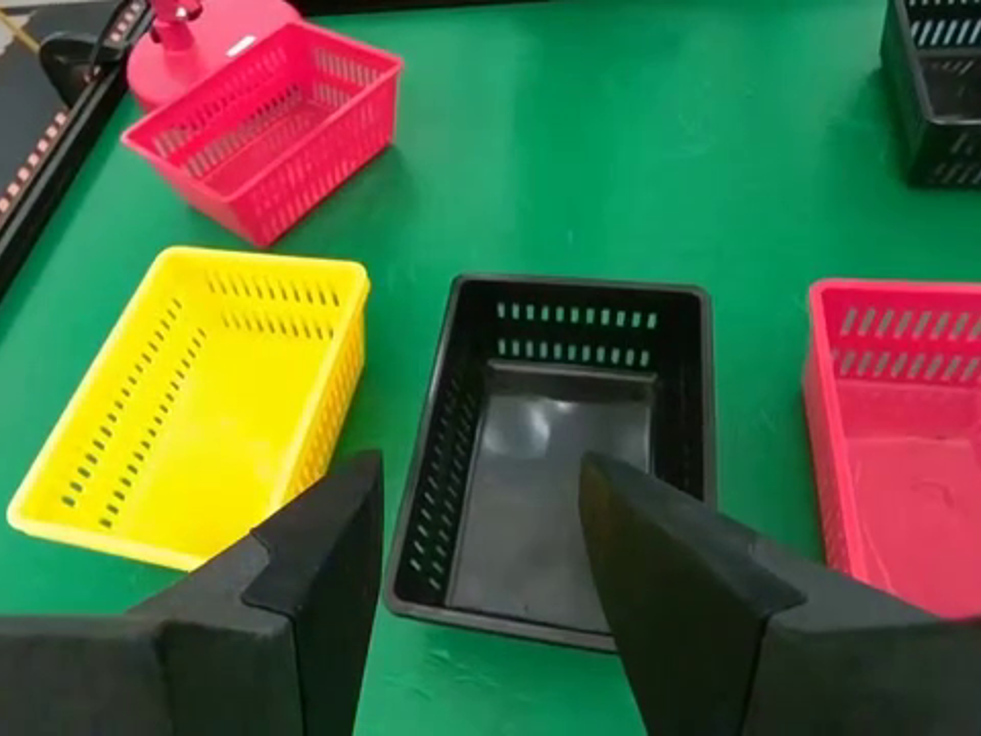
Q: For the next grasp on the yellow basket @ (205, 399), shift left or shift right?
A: left
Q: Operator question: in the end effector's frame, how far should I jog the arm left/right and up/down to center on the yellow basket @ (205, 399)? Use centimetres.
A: 12.5 left, then 7.6 down
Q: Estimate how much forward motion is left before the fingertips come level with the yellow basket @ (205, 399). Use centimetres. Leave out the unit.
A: 22.4
